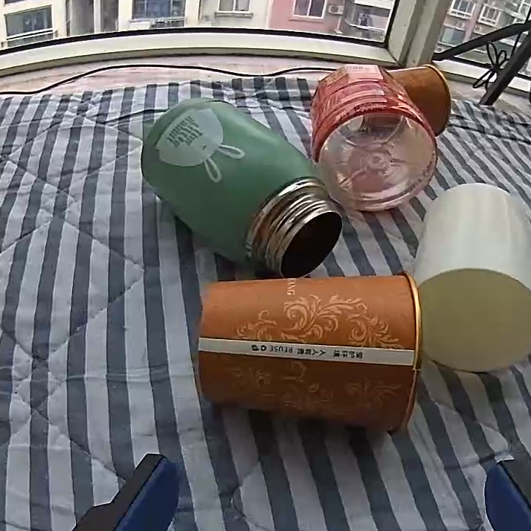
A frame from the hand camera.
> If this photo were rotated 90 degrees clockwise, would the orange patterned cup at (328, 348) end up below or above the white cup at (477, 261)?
above
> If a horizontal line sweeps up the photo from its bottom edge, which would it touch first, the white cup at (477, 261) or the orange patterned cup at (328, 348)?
the orange patterned cup
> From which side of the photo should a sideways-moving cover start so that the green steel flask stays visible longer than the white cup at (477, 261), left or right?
right
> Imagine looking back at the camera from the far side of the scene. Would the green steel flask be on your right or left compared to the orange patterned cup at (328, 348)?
right
